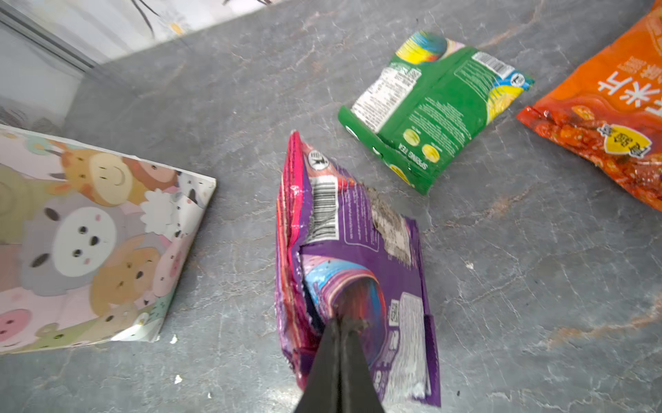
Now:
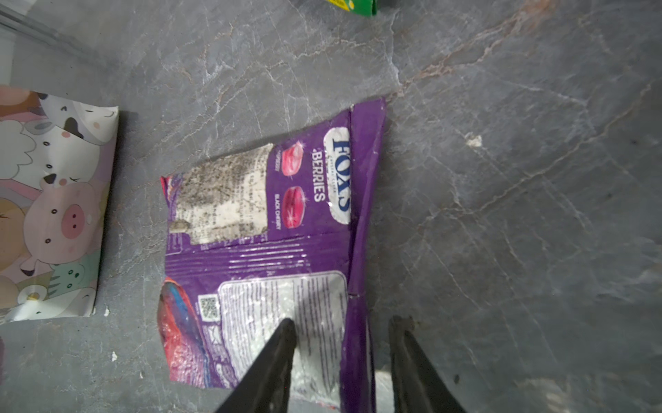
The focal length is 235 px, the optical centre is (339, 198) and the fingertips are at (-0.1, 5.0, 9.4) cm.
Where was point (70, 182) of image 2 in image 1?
[184, 236]
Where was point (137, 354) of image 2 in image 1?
[207, 377]
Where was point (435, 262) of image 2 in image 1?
[448, 327]
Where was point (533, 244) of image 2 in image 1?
[496, 323]
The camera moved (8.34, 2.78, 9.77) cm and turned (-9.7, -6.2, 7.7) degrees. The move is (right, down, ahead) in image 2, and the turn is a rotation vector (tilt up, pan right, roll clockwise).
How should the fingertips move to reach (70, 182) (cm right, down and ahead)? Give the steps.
In image 1: (184, 236)
Lens distortion: small
With the camera's turn undone = (184, 236) rotated by (9.7, 6.2, -7.7) degrees = (224, 212)
Disparity in x = 224 - 70 = 154 px
Pixels from centre = 224 - 339 = -115 px
Depth = (focal length × move right - pixels from centre × move ahead) / disparity = (235 × 8.34 - (-115) × 9.77) / 154 = (1959.9 - (-1123.55)) / 154 = 3083.45 / 154 = 20.0 cm
Right of the camera ≈ -23.1 cm
Down from the camera ≈ -1.2 cm
From the fingertips = (right, down, depth) - fingertips = (-23.1, -1.2, 20.0) - (-0.1, 5.0, 9.4) = (-23.0, -6.2, 10.6) cm
Between the fingers? no
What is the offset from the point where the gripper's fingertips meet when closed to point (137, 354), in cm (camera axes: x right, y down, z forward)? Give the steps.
In image 1: (207, 377)
Lens distortion: small
With the camera's turn undone = (207, 377) rotated by (9.7, 6.2, -7.7) degrees = (269, 326)
Disparity in x = 269 - 137 = 132 px
Pixels from centre = 269 - 339 = -70 px
Depth = (focal length × move right - pixels from centre × move ahead) / disparity = (235 × 8.34 - (-70) × 9.77) / 132 = (1959.9 - (-683.9)) / 132 = 2643.8 / 132 = 20.0 cm
Right of the camera ≈ -17.3 cm
Down from the camera ≈ 12.5 cm
From the fingertips = (right, down, depth) - fingertips = (-17.3, 12.5, 20.0) - (-0.1, 5.0, 9.4) = (-17.2, 7.5, 10.6) cm
Between the fingers? no
